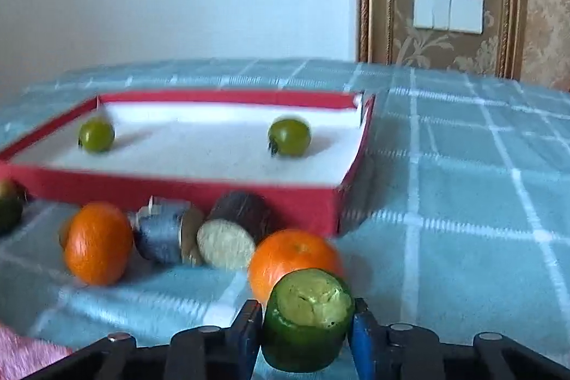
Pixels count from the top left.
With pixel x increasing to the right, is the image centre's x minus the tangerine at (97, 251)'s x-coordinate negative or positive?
positive
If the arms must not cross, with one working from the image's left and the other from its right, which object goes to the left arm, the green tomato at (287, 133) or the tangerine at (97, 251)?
the tangerine
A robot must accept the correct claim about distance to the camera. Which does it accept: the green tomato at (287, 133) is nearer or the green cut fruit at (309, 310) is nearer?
the green cut fruit is nearer
